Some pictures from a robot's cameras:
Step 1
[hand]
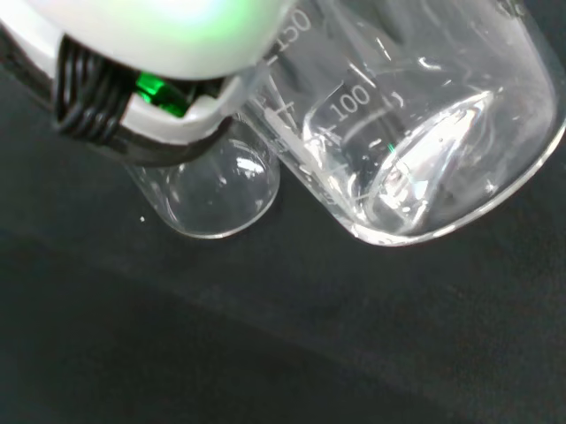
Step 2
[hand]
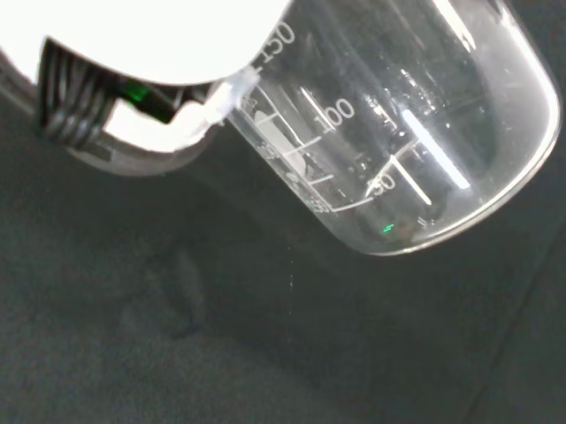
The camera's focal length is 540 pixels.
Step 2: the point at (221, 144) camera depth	28 cm
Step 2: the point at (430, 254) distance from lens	33 cm
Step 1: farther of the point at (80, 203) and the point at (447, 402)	the point at (80, 203)
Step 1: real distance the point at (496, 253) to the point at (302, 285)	8 cm
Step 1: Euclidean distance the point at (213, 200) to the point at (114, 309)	7 cm
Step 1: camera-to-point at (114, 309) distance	24 cm
